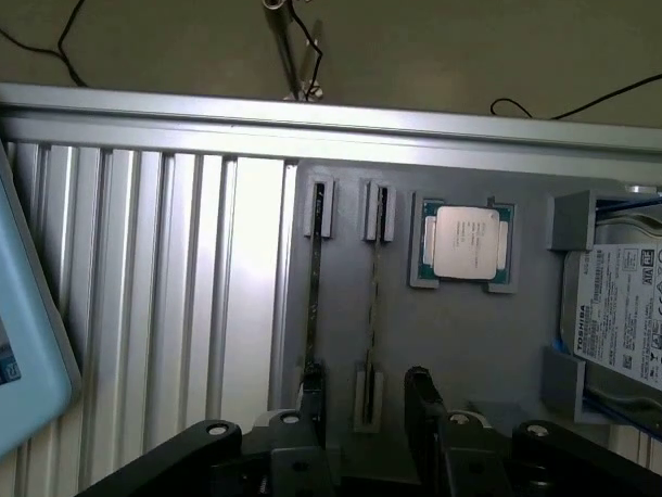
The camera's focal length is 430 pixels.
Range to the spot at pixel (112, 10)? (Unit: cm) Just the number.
112.1
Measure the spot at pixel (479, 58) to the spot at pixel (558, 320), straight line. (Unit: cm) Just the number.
107.5
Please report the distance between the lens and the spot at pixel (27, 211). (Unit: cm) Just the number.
26.9
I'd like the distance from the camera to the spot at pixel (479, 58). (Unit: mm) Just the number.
1147
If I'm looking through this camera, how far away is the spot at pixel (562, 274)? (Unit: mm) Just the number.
263
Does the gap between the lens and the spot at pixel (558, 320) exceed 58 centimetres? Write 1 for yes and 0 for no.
0
